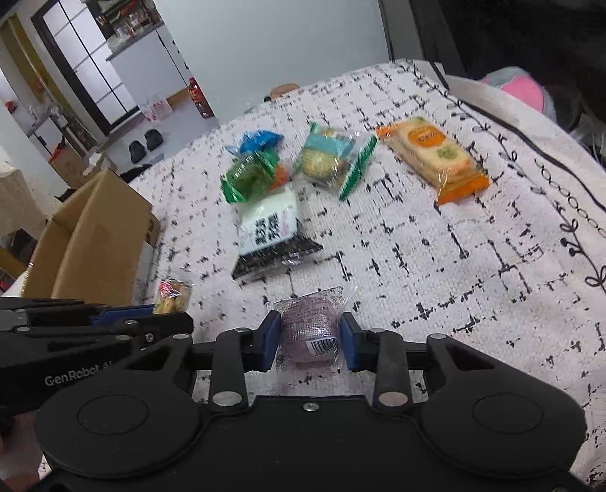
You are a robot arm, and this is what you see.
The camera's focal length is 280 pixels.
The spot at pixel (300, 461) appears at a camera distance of 4.0 centimetres.
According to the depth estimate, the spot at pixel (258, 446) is 4.3 centimetres from the camera.
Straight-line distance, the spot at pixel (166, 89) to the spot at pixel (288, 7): 163.4 centimetres.
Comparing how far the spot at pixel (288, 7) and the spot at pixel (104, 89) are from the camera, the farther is the spot at pixel (104, 89).
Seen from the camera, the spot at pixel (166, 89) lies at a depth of 197.0 centimetres.
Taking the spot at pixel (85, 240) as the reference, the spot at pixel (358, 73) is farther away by 15.3 centimetres.
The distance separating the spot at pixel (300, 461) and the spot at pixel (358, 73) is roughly 42.2 centimetres.
